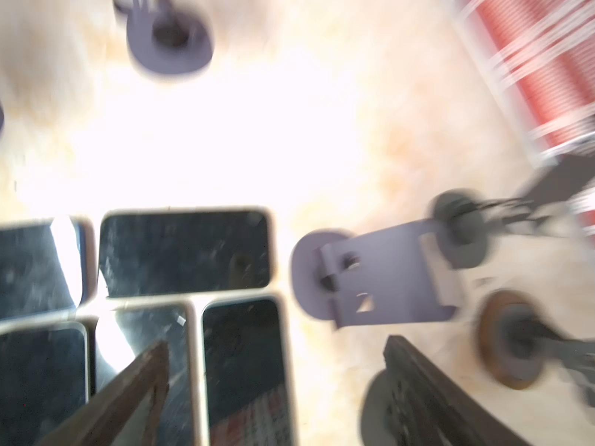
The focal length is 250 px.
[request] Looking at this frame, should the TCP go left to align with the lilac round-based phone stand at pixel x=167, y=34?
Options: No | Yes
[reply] Yes
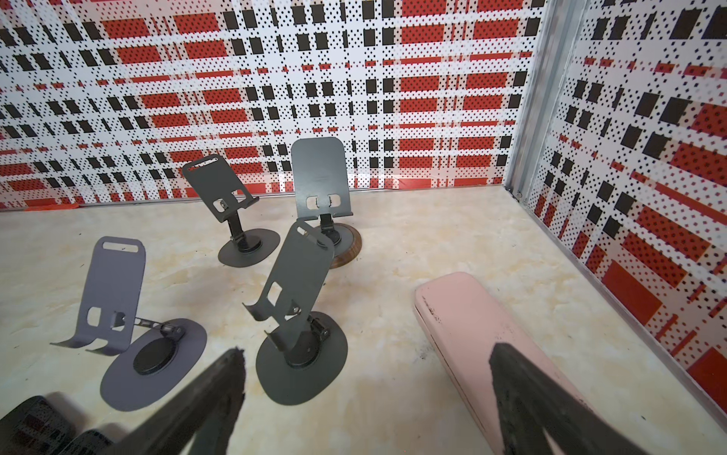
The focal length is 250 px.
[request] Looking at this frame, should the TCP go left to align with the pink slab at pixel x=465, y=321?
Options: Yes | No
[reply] No
